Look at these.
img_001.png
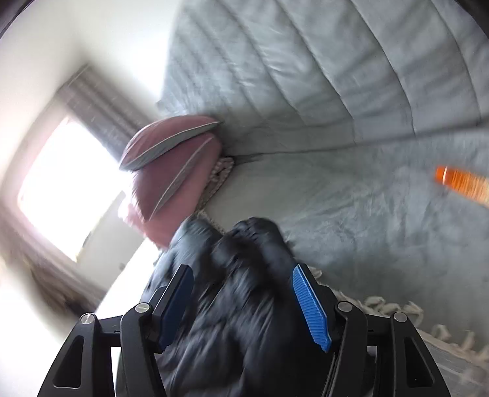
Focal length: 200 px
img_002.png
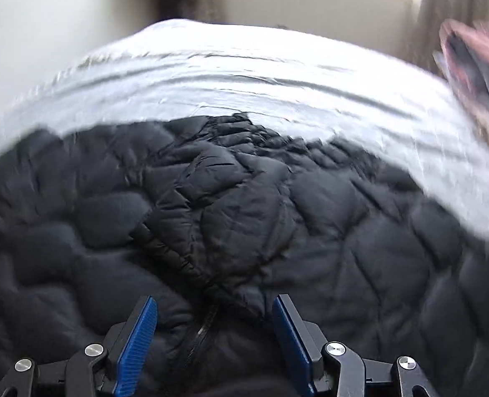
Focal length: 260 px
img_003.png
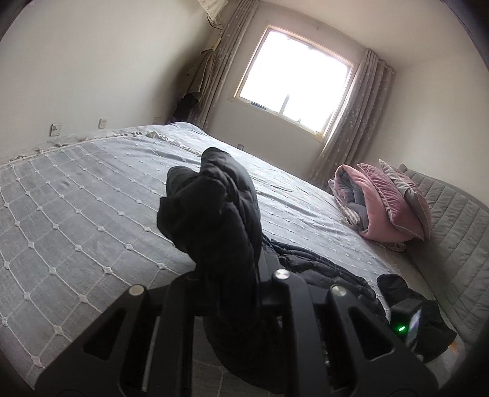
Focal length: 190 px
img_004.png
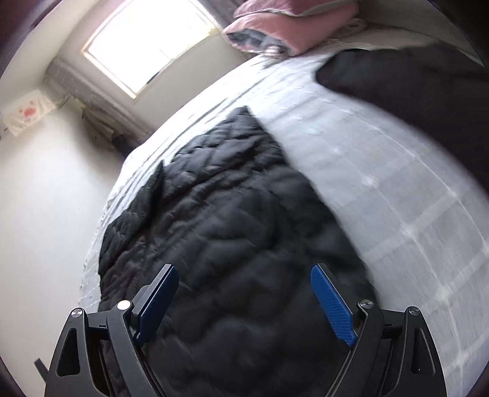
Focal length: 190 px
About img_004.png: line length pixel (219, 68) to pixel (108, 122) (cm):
150.3
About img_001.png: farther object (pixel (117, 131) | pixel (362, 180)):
pixel (117, 131)
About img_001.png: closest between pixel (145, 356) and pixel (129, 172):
pixel (145, 356)
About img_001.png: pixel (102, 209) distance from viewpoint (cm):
213.4
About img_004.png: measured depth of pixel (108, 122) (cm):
160.9
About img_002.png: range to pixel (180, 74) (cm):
36.8
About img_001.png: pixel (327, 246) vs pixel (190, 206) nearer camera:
pixel (327, 246)
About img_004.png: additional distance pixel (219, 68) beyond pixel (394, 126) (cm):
161.6
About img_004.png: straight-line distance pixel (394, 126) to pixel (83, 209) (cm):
217.9
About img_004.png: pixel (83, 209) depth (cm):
136.8
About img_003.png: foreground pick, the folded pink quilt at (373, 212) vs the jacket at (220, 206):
jacket
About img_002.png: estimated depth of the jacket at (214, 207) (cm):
16.3
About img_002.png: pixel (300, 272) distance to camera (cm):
13.7
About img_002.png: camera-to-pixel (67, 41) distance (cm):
108.8
